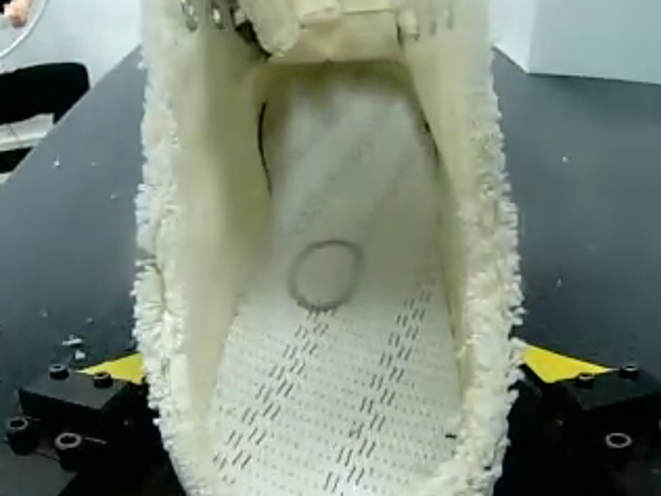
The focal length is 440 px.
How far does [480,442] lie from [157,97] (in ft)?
0.324

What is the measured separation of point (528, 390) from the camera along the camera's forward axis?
0.087 metres

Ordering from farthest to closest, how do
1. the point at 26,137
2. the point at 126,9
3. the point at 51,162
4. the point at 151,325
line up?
the point at 26,137 → the point at 126,9 → the point at 51,162 → the point at 151,325

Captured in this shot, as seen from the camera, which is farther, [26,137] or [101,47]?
[26,137]

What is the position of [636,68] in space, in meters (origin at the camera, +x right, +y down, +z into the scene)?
(0.272, -0.151, 0.298)

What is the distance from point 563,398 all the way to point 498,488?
1.52 inches

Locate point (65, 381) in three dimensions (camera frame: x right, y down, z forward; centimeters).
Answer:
(-5.3, 2.9, 7.5)

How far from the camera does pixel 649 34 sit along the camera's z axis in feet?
0.905

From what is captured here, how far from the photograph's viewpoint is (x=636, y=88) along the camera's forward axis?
0.295 metres

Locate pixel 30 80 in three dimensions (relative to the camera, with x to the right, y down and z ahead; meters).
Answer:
(-1.037, -0.530, 1.174)

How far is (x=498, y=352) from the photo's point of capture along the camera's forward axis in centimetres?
7.5

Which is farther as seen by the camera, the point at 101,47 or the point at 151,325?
the point at 101,47

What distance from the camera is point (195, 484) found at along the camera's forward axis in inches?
2.75

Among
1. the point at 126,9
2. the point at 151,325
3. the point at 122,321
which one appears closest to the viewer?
the point at 151,325

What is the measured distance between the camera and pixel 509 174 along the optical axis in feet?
0.656

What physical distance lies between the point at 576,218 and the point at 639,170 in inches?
2.96

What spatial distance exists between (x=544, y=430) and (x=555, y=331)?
0.062 meters

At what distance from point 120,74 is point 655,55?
1.571 ft

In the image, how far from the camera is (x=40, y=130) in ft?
5.234

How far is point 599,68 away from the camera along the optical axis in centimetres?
30.2

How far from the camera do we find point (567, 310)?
0.136m

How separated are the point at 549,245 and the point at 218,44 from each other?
0.465 feet

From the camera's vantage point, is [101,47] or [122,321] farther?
[101,47]
